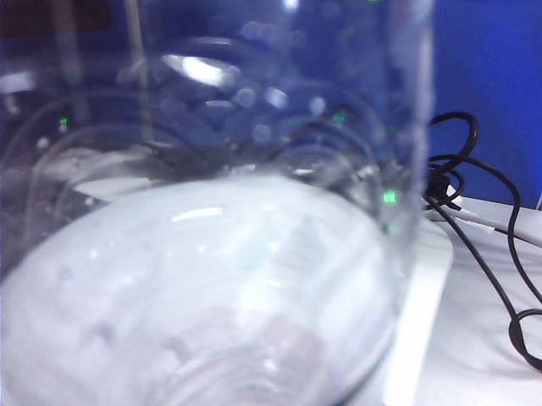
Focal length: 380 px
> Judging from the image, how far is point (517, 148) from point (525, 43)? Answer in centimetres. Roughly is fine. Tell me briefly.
The real-world distance between point (517, 148) and point (525, 43) is approximately 9 centimeters.
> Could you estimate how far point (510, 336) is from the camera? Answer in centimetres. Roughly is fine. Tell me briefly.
The estimated depth of point (510, 336) from the camera is 24 centimeters.
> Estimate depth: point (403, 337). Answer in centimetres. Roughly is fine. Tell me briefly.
Point (403, 337) is at a depth of 21 centimeters.
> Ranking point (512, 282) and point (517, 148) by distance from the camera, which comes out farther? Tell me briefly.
Looking at point (512, 282) and point (517, 148), the one further back is point (517, 148).
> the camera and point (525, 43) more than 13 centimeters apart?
Yes
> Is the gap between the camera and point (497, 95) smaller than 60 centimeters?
Yes
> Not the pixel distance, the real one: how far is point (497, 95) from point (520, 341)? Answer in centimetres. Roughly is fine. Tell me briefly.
The Euclidean distance from point (497, 95) to point (520, 341) measures 21 centimeters.
